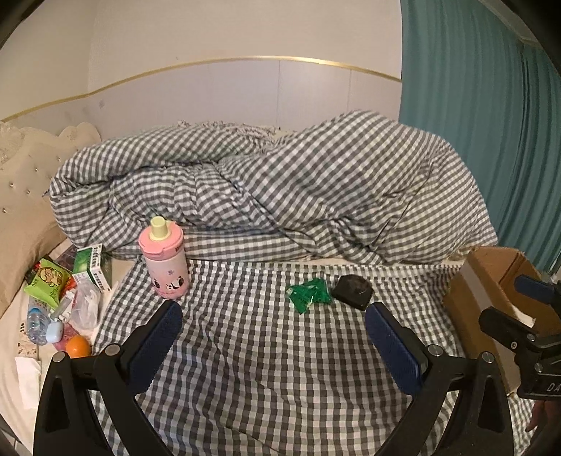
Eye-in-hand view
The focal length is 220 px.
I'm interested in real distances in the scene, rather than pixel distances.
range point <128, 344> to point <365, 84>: 1.384 m.
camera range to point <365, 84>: 1.005 m.
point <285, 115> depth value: 1.114 m.
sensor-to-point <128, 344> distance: 0.062 m.
